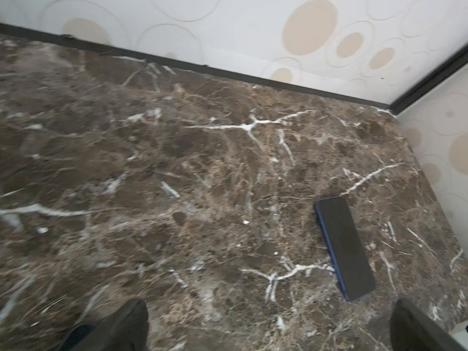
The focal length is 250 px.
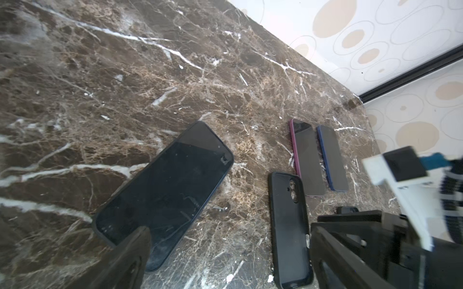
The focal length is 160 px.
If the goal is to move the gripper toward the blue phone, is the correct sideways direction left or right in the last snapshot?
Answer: right
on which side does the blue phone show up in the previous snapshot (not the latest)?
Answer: right
